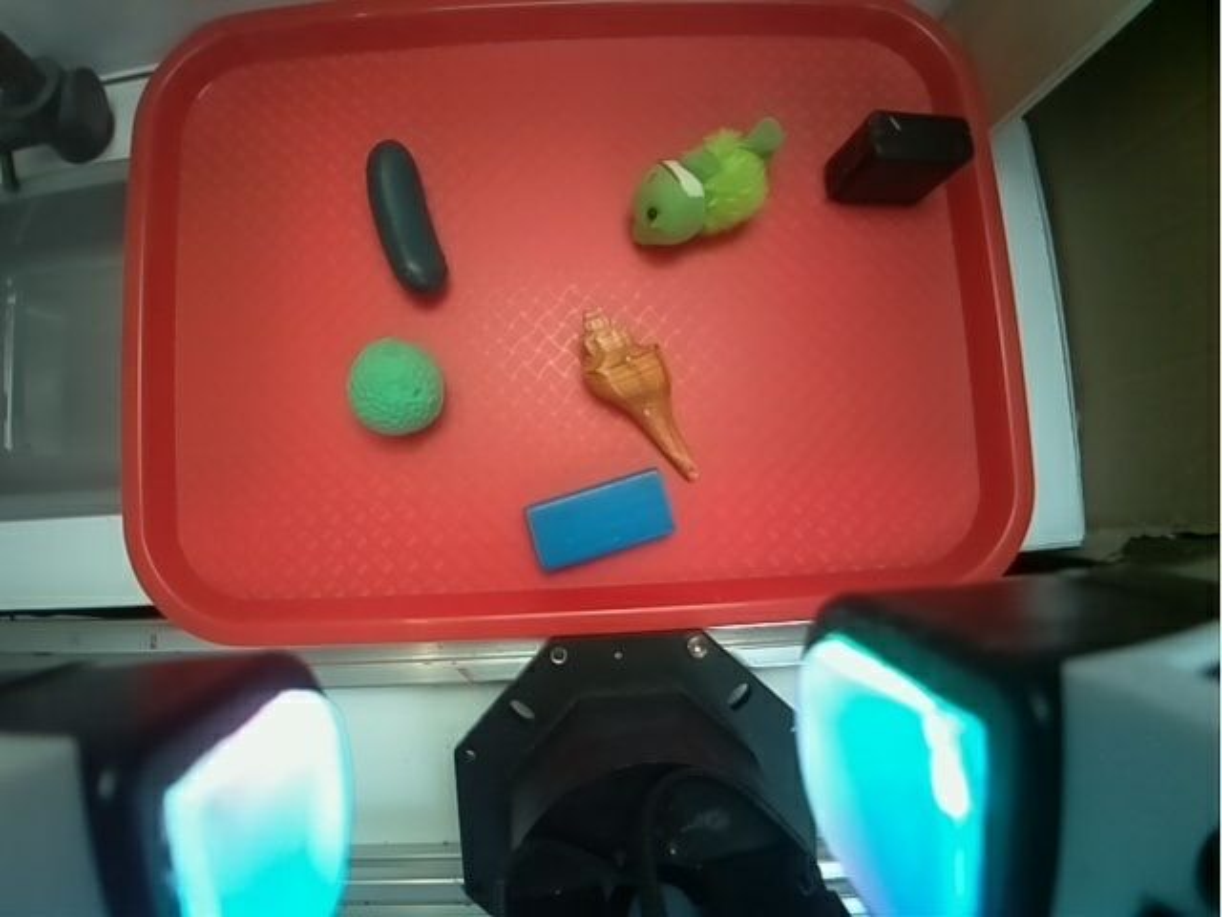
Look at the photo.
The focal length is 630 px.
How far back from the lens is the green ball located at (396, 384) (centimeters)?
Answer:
25.4 cm.
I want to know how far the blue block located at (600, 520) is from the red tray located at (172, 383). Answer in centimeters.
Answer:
20.8 cm.
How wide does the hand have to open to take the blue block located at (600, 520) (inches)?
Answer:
1.2 in.
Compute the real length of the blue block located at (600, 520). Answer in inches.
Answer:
2.5 in.
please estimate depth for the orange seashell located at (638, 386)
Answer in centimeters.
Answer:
26.7 cm.
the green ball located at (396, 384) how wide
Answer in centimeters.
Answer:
3.8 cm.
